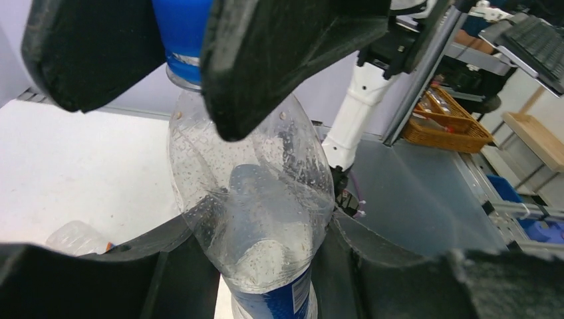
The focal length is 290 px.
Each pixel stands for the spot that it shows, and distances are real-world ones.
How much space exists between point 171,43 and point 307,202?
0.06 meters

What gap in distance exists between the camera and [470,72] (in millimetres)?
1258

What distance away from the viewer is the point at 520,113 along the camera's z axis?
7.182ft

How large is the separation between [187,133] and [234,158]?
15 millimetres

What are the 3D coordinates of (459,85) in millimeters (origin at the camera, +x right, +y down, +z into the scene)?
(815, -354, 1300)

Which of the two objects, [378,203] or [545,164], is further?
[545,164]

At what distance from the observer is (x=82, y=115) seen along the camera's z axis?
2.380 ft

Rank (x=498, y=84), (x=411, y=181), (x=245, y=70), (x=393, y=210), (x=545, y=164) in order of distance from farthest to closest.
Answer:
(x=545, y=164) > (x=498, y=84) > (x=411, y=181) > (x=393, y=210) > (x=245, y=70)

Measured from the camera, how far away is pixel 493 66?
0.68 m

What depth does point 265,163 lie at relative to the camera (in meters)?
0.09

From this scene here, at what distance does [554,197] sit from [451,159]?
1713 millimetres

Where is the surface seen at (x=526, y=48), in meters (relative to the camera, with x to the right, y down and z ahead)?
(0.429, -0.200, 0.496)

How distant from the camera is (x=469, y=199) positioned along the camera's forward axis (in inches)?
30.57

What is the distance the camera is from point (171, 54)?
0.07 meters

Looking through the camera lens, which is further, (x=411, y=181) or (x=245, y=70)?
(x=411, y=181)

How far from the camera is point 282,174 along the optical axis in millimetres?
89

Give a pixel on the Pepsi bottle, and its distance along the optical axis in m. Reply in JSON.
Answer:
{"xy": [253, 219], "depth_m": 0.089}
